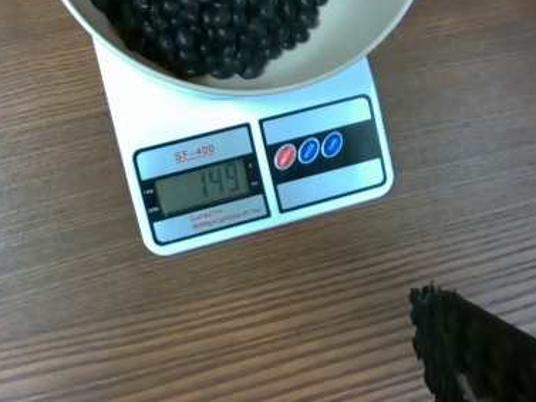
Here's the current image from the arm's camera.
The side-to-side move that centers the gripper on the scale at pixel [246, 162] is 2.0 centimetres to the right.
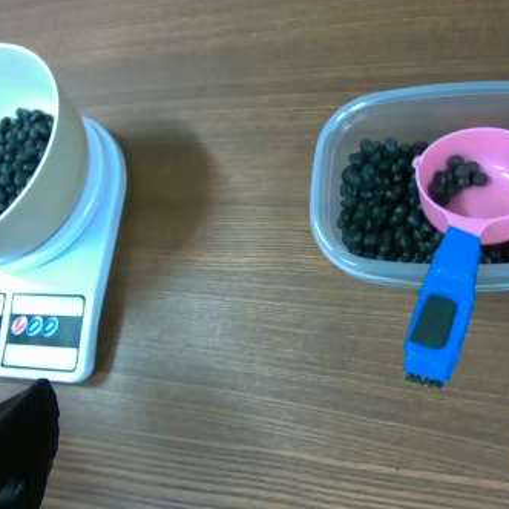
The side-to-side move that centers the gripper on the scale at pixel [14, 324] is 21.8 centimetres to the left.
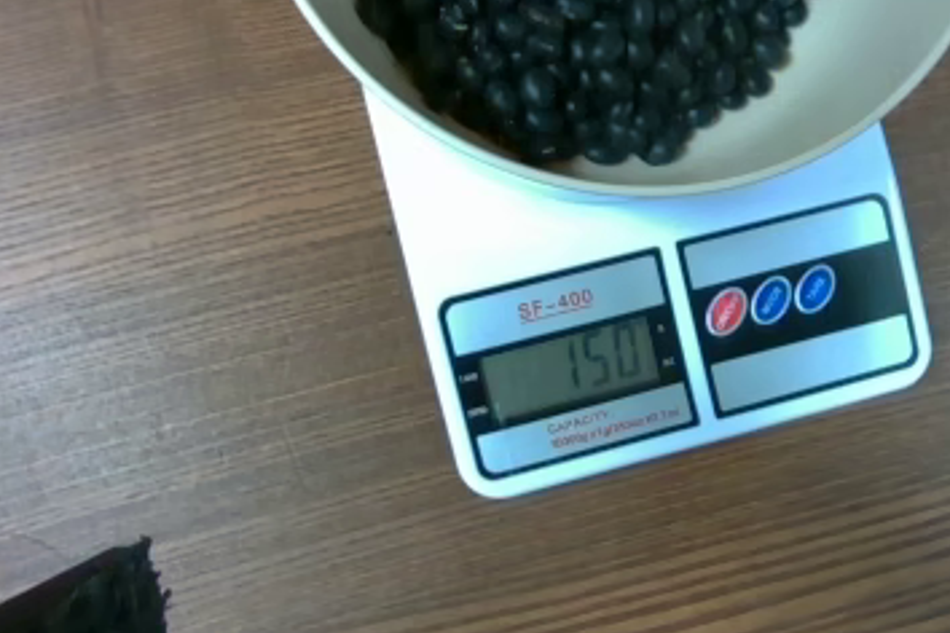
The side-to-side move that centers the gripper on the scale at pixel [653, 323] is 2.0 centimetres to the right.
